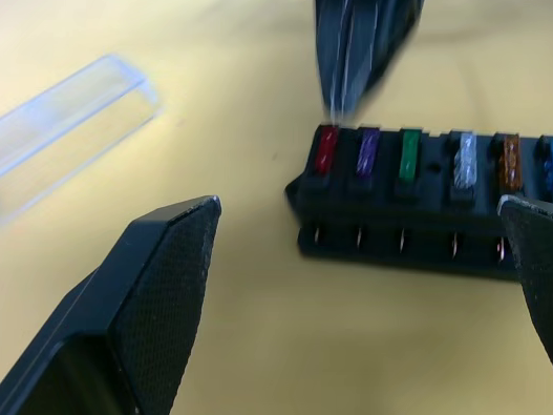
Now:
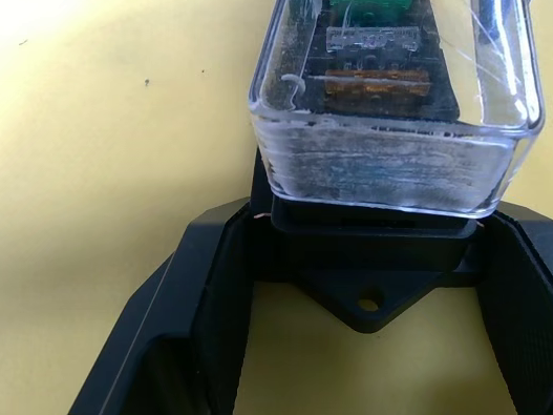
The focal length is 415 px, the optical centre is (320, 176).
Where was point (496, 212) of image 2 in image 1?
on the gripper
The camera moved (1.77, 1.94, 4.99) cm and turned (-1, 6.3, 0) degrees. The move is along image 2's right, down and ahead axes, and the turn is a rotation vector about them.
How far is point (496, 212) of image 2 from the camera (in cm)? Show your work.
Same point in image 1: it moves with the camera, so can't triangulate
Depth by eye: about 8.1 cm
